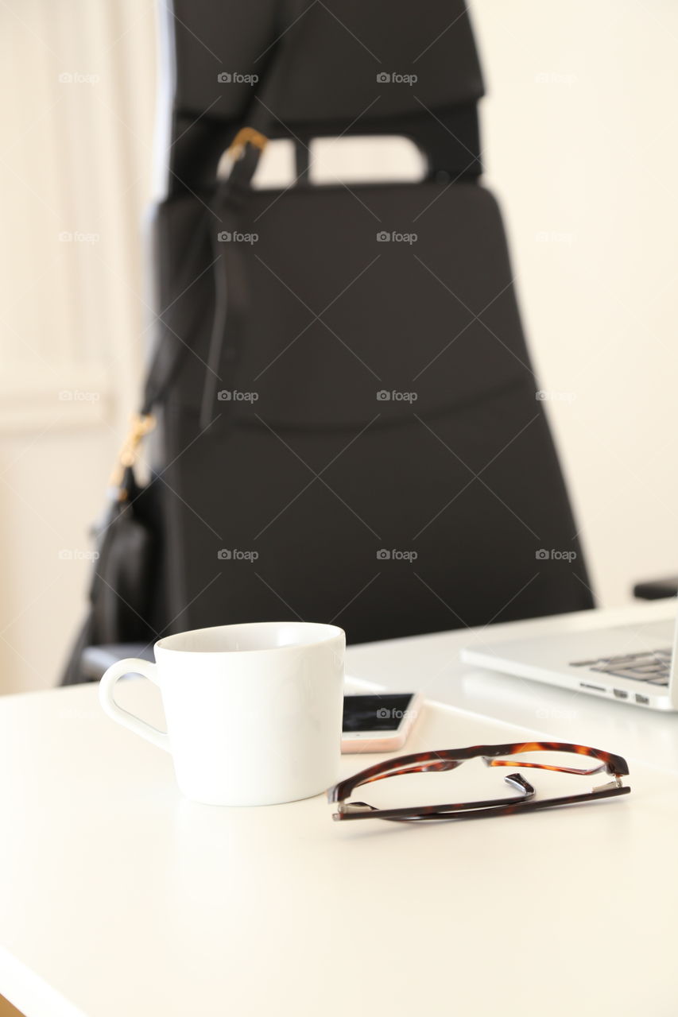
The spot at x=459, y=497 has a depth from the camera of one hundred sixty-nine centimetres.
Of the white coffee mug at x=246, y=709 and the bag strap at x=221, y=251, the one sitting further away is the bag strap.
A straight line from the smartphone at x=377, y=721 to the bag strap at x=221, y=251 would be seventy-one centimetres long.
